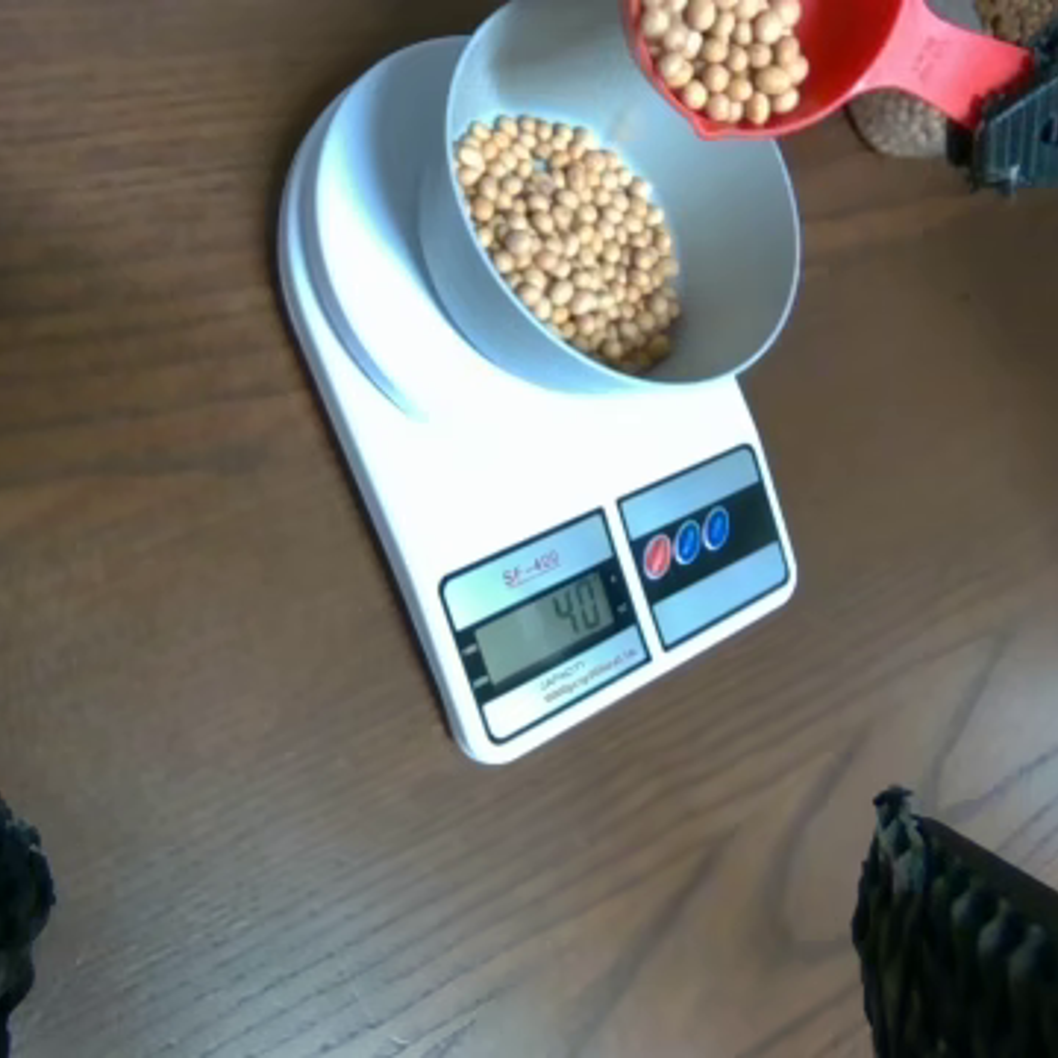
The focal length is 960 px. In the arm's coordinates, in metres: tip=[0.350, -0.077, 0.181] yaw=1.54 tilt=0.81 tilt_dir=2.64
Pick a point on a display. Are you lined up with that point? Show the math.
Display: pixel (559, 618)
Going straight down, the gripper lands at: (152, 802)
Error right in the picture ~ 0.121 m
Error up in the picture ~ 0.058 m
Picture right, in the arm's axes = (cos(yaw), sin(yaw)) = (cos(1.54), sin(1.54)) = (0.031, 1.000)
Picture up, in the arm's axes = (-sin(yaw), cos(yaw)) = (-1.000, 0.031)
Move = error right * picture right + error up * picture up = 0.121 * (0.031, 1.000) + 0.058 * (-1.000, 0.031) = (-0.054, 0.123) m
New position = tip + move = (0.350, -0.077) + (-0.054, 0.123) = (0.296, 0.046) m
Length of the move = sqrt((-0.054)**2 + 0.123**2) = 0.134 m
Lined up (within 0.02 m)? 0.134 >= 0.02, so no
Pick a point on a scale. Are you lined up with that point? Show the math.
Scale: pixel (580, 527)
Going straight down, the gripper lands at: (152, 802)
Error right in the picture ~ 0.126 m
Error up in the picture ~ 0.088 m
Picture right, in the arm's axes = (cos(yaw), sin(yaw)) = (cos(1.54), sin(1.54)) = (0.031, 1.000)
Picture up, in the arm's axes = (-sin(yaw), cos(yaw)) = (-1.000, 0.031)
Move = error right * picture right + error up * picture up = 0.126 * (0.031, 1.000) + 0.088 * (-1.000, 0.031) = (-0.084, 0.129) m
New position = tip + move = (0.350, -0.077) + (-0.084, 0.129) = (0.266, 0.052) m
Length of the move = sqrt((-0.084)**2 + 0.129**2) = 0.154 m
Lined up (within 0.02 m)? 0.154 >= 0.02, so no
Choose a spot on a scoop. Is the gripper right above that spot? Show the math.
Scoop: pixel (894, 54)
Going straight down, the gripper lands at: (152, 802)
Error right in the picture ~ 0.129 m
Error up in the picture ~ 0.172 m
Picture right, in the arm's axes = (cos(yaw), sin(yaw)) = (cos(1.54), sin(1.54)) = (0.031, 1.000)
Picture up, in the arm's axes = (-sin(yaw), cos(yaw)) = (-1.000, 0.031)
Move = error right * picture right + error up * picture up = 0.129 * (0.031, 1.000) + 0.172 * (-1.000, 0.031) = (-0.168, 0.134) m
New position = tip + move = (0.350, -0.077) + (-0.168, 0.134) = (0.182, 0.057) m
Length of the move = sqrt((-0.168)**2 + 0.134**2) = 0.215 m
Lined up (within 0.02 m)? 0.215 >= 0.02, so no
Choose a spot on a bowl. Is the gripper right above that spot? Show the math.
Bowl: pixel (548, 69)
Going straight down, the gripper lands at: (152, 802)
Error right in the picture ~ 0.090 m
Error up in the picture ~ 0.221 m
Picture right, in the arm's axes = (cos(yaw), sin(yaw)) = (cos(1.54), sin(1.54)) = (0.031, 1.000)
Picture up, in the arm's axes = (-sin(yaw), cos(yaw)) = (-1.000, 0.031)
Move = error right * picture right + error up * picture up = 0.090 * (0.031, 1.000) + 0.221 * (-1.000, 0.031) = (-0.218, 0.097) m
New position = tip + move = (0.350, -0.077) + (-0.218, 0.097) = (0.132, 0.020) m
Length of the move = sqrt((-0.218)**2 + 0.097**2) = 0.239 m
Lined up (within 0.02 m)? 0.239 >= 0.02, so no
